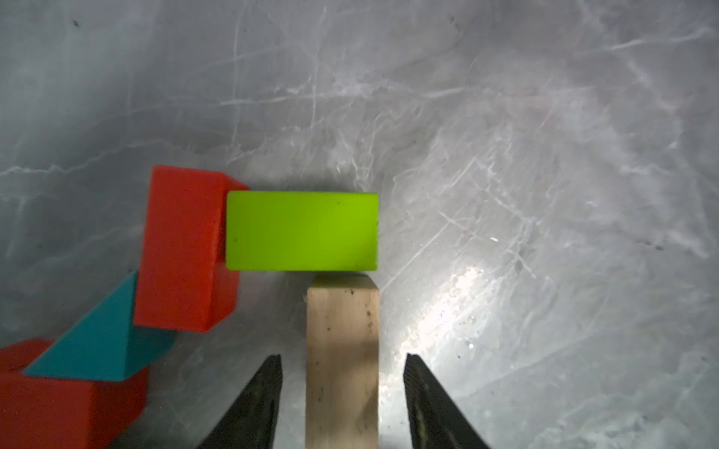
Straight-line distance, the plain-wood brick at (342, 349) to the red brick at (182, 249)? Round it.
7 centimeters
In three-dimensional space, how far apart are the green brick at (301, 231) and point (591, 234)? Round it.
15 centimeters
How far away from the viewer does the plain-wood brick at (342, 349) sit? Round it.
9 centimeters
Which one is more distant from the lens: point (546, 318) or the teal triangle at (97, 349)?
point (546, 318)
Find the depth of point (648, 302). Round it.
13 centimeters
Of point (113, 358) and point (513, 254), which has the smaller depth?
point (113, 358)
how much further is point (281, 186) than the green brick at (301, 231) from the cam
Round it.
3 centimeters
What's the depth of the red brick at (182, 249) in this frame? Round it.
10 centimeters
